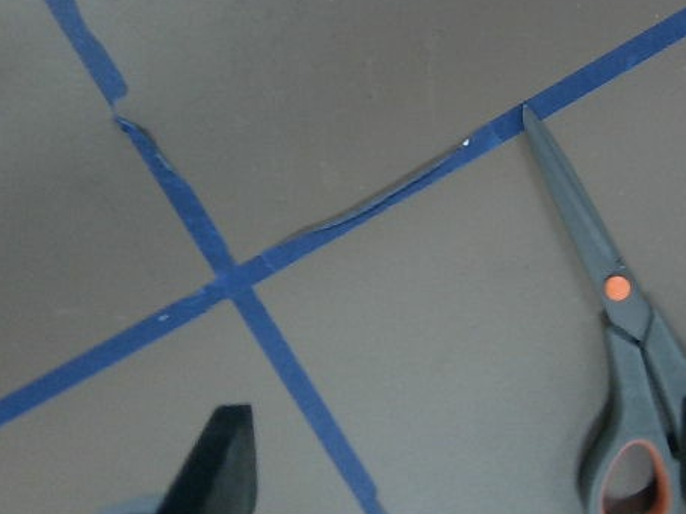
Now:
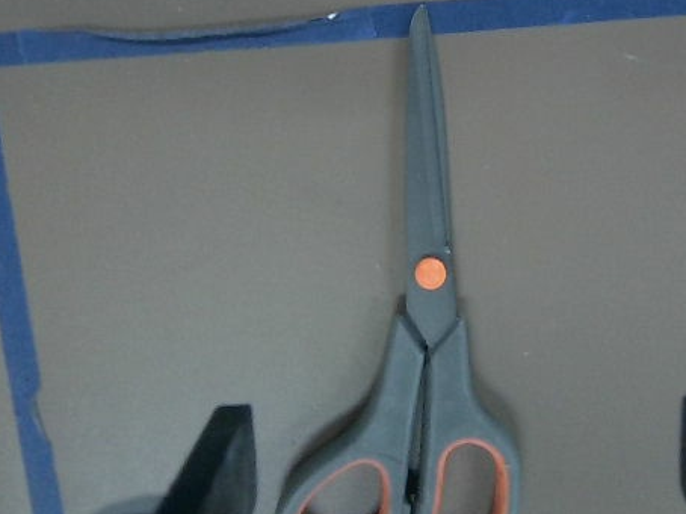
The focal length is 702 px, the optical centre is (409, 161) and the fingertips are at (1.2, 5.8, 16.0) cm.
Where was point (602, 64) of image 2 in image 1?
[670, 82]
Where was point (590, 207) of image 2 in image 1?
out of view
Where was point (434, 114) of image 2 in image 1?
[567, 175]
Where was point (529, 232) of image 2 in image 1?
[674, 225]
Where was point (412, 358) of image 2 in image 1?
[631, 354]
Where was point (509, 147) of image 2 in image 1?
[631, 172]
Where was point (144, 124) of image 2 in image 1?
[370, 276]
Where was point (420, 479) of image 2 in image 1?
[677, 439]
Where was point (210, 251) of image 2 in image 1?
[452, 342]
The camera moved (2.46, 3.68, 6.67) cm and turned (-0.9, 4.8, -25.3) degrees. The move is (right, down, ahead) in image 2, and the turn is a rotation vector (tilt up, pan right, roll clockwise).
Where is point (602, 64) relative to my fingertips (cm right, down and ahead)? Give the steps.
In image 1: (670, 82)
Lens distortion: small
With the camera's turn undone = (670, 82) rotated by (0.9, -4.8, 25.3) degrees = (618, 177)
Disparity in y = 177 - 64 = 113 px
Pixels from centre = 177 - 161 = 16 px
Depth = (focal length * move down - pixels from centre * move ahead) / disparity = (702 * 3.68 - 16 * 6.67) / 113 = (2583.36 - 106.72) / 113 = 2476.64 / 113 = 21.9 cm
Right of the camera = (x - centre x) * depth / focal length = (602 - 409) * 21.9 / 702 = 6.0 cm
Down from the camera = (y - centre y) * depth / focal length = (64 - 161) * 21.9 / 702 = -3.0 cm
Offset = (right, down, depth) - fingertips = (6.0, -3.0, 21.9) - (1.2, 5.8, 16.0) = (4.8, -8.8, 5.9) cm
Is that point where the fingertips would close? no
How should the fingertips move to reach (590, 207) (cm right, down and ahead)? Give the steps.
In image 1: out of view, so can't triangulate
Depth by eye: about 22.5 cm
Right of the camera = (x - centre x) * depth / focal length = (590 - 409) * 22.5 / 702 = 5.8 cm
Down from the camera = (y - centre y) * depth / focal length = (207 - 161) * 22.5 / 702 = 1.5 cm
Offset = (right, down, depth) - fingertips = (5.8, 1.5, 22.5) - (1.2, 5.8, 16.0) = (4.6, -4.3, 6.5) cm
Is that point where the fingertips would close? no
